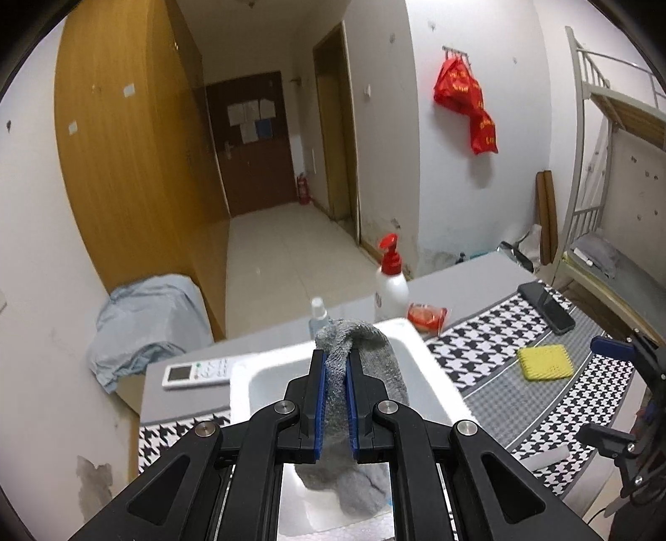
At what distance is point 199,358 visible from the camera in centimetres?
41.9

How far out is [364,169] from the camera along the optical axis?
1.896m

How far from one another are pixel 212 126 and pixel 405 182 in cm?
291.3

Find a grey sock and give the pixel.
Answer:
[374,355]

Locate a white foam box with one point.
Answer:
(433, 375)

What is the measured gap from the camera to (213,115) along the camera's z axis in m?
2.794

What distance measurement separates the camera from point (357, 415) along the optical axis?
0.072 m

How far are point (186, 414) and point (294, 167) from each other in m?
3.700

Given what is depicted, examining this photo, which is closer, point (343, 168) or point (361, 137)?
point (361, 137)

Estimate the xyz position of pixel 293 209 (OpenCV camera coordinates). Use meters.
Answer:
(-0.553, -0.874, 3.566)

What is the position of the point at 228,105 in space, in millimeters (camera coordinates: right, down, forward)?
(-1418, -2290, 2801)

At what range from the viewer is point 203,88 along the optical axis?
239.8cm

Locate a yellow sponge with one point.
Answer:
[544, 360]

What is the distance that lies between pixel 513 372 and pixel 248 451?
0.434 meters

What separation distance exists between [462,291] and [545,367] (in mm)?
253

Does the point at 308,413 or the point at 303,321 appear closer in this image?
the point at 308,413

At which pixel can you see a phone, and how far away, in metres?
(546,309), 0.411 metres

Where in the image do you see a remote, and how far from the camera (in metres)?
(199,371), 0.380 metres

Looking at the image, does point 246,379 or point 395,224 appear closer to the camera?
point 246,379

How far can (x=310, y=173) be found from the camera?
3356 mm

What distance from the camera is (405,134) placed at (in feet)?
4.184

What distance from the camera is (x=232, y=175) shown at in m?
3.306
